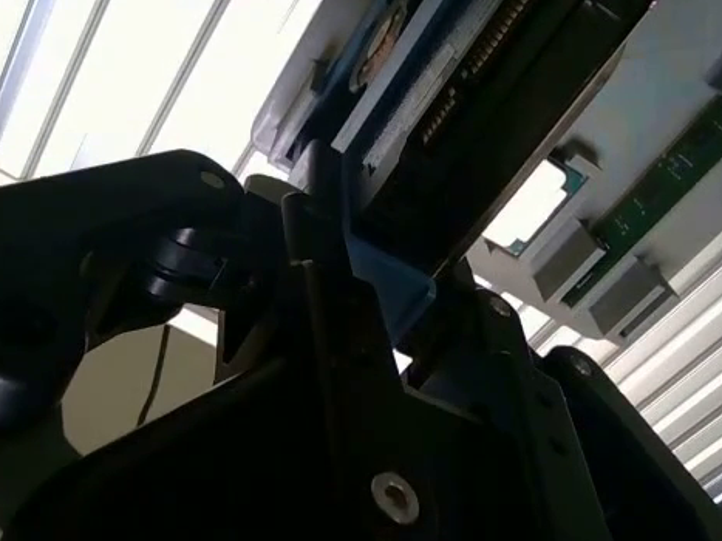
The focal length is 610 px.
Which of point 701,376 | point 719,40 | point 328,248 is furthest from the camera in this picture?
point 701,376

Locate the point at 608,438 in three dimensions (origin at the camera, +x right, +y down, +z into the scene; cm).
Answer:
(4.1, 2.8, 10.3)

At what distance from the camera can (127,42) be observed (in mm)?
240

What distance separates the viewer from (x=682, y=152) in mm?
251

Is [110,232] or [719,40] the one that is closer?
[110,232]

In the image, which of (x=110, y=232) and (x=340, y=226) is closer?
(x=110, y=232)

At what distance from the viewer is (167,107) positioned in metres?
0.255

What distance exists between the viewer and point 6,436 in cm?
6.4

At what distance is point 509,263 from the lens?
11.21 inches

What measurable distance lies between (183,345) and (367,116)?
227mm

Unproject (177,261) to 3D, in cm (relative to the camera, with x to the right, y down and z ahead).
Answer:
(-3.1, -0.1, 10.3)

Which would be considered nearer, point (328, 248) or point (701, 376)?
point (328, 248)

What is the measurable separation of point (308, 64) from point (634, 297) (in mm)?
177

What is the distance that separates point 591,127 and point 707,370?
0.552 feet

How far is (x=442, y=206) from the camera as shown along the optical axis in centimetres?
11.0

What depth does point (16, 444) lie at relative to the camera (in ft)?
0.209

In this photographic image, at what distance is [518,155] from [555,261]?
0.186 metres

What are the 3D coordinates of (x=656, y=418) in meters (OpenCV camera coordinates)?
(0.169, 0.084, 0.357)

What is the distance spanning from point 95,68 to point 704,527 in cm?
25.4

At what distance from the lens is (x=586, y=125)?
9.93 inches

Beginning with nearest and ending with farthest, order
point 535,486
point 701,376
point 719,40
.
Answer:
point 535,486, point 719,40, point 701,376

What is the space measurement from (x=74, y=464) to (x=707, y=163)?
25.0cm

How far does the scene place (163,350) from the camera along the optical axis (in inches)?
12.54
